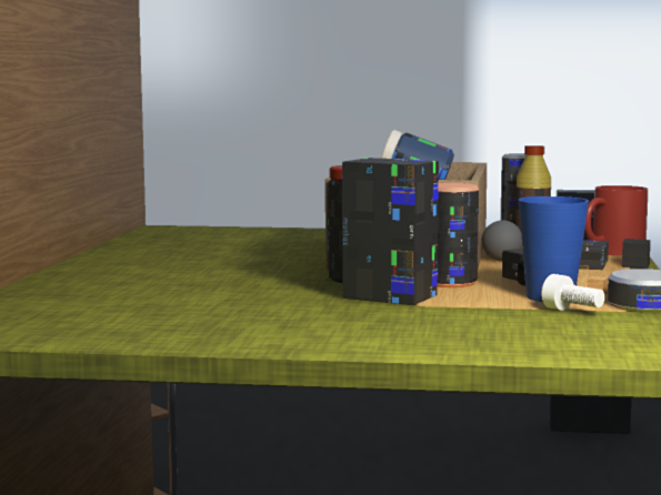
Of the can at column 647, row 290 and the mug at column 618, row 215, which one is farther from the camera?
the mug
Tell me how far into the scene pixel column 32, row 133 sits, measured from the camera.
~1.49m
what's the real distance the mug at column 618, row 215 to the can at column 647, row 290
~0.39m
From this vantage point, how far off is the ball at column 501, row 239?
~1.54m
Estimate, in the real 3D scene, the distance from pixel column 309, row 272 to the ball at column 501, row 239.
~0.27m
